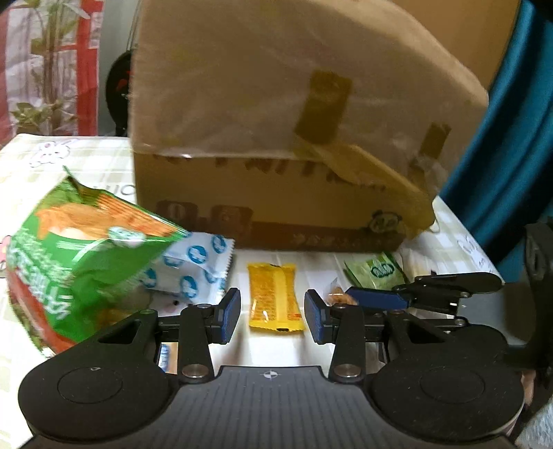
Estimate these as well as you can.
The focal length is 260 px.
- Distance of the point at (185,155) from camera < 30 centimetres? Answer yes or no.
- Yes.
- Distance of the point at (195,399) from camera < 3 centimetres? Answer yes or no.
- No.
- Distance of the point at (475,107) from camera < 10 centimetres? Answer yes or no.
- No.
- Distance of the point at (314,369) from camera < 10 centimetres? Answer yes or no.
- Yes.
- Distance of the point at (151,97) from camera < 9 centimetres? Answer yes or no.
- No.
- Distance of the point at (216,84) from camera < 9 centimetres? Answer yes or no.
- No.
